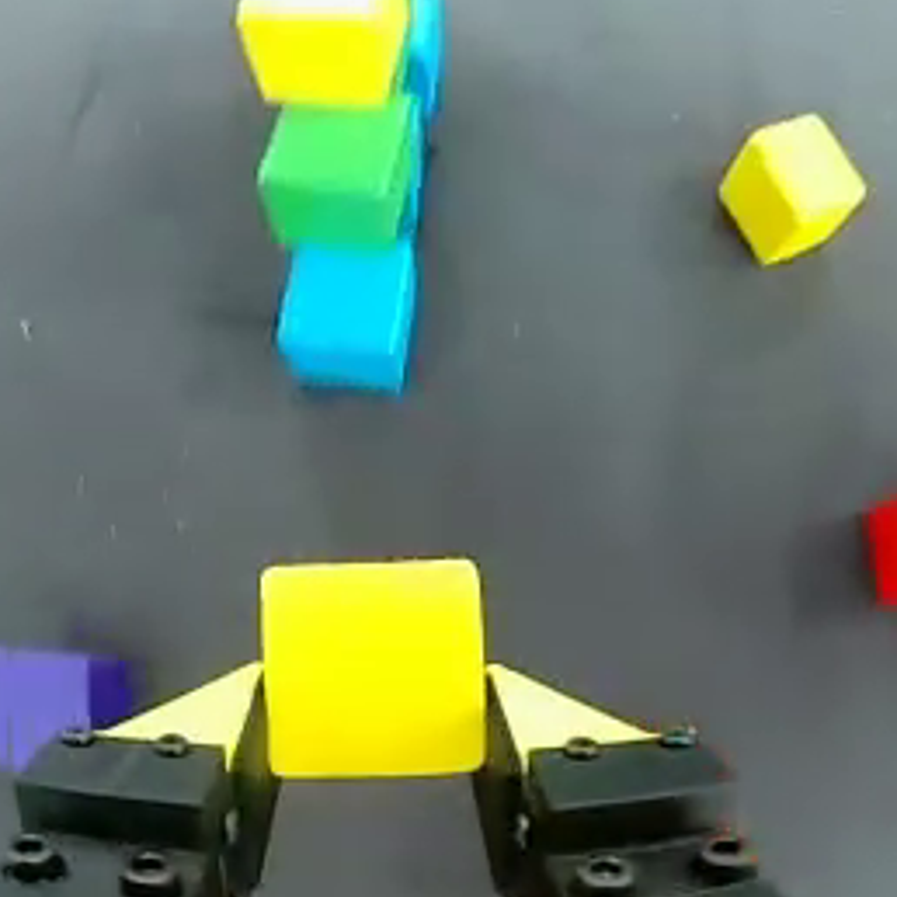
<question>Starting from the centre of the picture, which direction leads away from the purple cube at 43,693, left or right?
(1) right
(2) left</question>
<answer>(1)</answer>
<question>Would the purple cube at 43,693 have to move rightward in the image to sit directly above or below the green cube at 335,172?
(1) yes
(2) no</question>
<answer>(1)</answer>
<question>A helper must lay a rope straight from the camera to one object. Which requires the longest rope, the green cube at 335,172 or the yellow cube at 377,651?
(1) the green cube
(2) the yellow cube</question>
<answer>(1)</answer>
<question>With fake shallow focus locked on the nearest part of the scene, which of the yellow cube at 377,651 or the purple cube at 43,693 would look softer?
(1) the purple cube
(2) the yellow cube</question>
<answer>(1)</answer>
